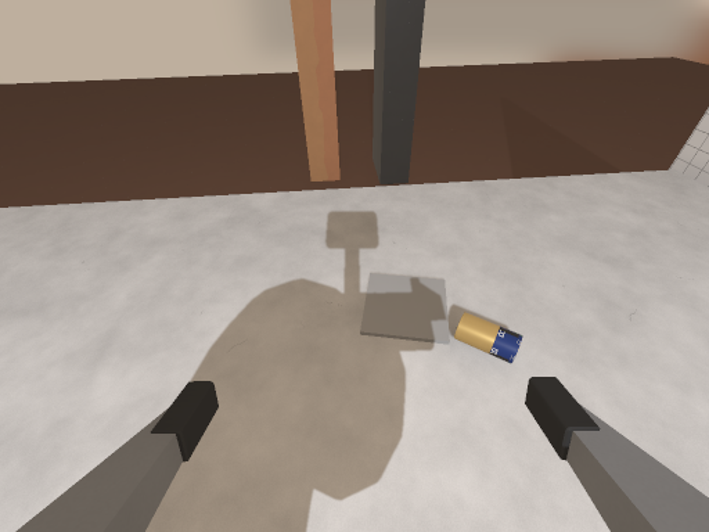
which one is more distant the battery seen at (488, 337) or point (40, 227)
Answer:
Between the battery seen at (488, 337) and point (40, 227), the greater distance from the camera belongs to point (40, 227).
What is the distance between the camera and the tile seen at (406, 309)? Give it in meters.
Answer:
The distance from the camera to the tile seen at (406, 309) is 0.324 m.
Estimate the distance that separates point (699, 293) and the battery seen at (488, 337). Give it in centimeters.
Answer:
The vector from point (699, 293) to the battery seen at (488, 337) has a length of 25.5 cm.
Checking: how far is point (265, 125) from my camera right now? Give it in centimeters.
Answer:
Point (265, 125) lies at roughly 260.3 cm from the camera.
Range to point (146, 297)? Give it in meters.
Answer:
The z-distance from the camera to point (146, 297) is 0.351 m.
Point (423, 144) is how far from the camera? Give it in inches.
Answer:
The estimated depth of point (423, 144) from the camera is 87.9 in.
